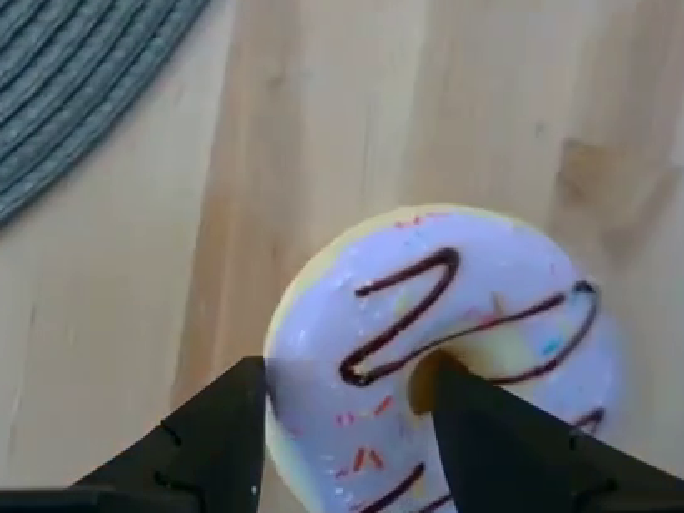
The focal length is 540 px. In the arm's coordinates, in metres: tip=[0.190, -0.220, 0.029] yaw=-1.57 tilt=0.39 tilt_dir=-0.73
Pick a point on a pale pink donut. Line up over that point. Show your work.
Pale pink donut: pixel (337, 352)
Where the gripper would land: (357, 384)
Gap right in the picture ~ -0.005 m
Gap up in the picture ~ 0.007 m
Picture right, in the arm's axes = (cos(yaw), sin(yaw)) = (cos(-1.57), sin(-1.57)) = (0.001, -1.000)
Picture up, in the arm's axes = (-sin(yaw), cos(yaw)) = (1.000, 0.001)
Move = gap right * picture right + gap up * picture up = -0.005 * (0.001, -1.000) + 0.007 * (1.000, 0.001) = (0.007, 0.005) m
New position = tip + move = (0.190, -0.220) + (0.007, 0.005) = (0.197, -0.215) m
Distance to move = sqrt(0.007**2 + 0.005**2) = 0.009 m
Lined up before the move (within 0.02 m)? 0.009 < 0.02, so yes
